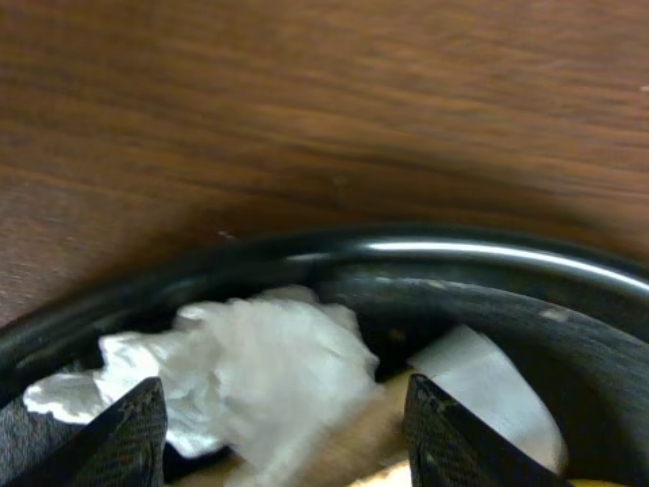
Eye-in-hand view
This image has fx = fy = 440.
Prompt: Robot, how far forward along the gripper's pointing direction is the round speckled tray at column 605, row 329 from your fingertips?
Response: Roughly 1.2 in.

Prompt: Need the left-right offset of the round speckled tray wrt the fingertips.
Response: 3.6 in to the right.

